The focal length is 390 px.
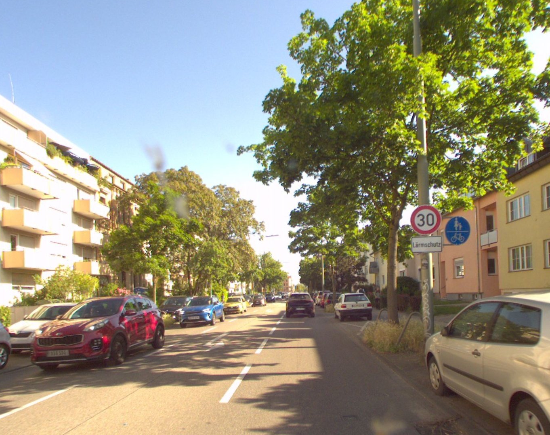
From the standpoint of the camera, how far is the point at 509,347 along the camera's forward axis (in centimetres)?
344

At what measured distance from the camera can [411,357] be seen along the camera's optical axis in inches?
316

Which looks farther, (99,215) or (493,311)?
(99,215)

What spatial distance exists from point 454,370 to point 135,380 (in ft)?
17.2

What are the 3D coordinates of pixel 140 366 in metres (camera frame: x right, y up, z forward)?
(-2.91, -3.16, 8.16)

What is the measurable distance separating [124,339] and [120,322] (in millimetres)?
401

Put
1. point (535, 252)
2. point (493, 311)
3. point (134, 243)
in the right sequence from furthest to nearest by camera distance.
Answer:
point (535, 252) > point (134, 243) > point (493, 311)

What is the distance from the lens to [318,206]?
13.3 m

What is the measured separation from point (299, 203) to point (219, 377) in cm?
800

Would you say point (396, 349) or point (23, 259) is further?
point (23, 259)

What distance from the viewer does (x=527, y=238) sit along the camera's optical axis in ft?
73.9

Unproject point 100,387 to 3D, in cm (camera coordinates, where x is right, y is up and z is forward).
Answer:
(-292, -278, 627)

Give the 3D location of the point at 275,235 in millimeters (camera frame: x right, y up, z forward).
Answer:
(148, -2137, 44208)

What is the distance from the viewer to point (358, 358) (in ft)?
27.8

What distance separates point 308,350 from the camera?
32.1 ft

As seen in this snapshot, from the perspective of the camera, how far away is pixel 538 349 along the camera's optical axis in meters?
3.03

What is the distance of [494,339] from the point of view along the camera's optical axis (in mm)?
3773

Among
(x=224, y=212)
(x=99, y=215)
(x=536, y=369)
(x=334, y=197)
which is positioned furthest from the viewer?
(x=224, y=212)

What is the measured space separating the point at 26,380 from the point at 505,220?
87.5 ft

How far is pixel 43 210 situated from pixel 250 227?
64.6 feet

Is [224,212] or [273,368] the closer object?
[273,368]

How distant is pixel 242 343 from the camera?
11.3 m

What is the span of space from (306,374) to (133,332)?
16.9 feet
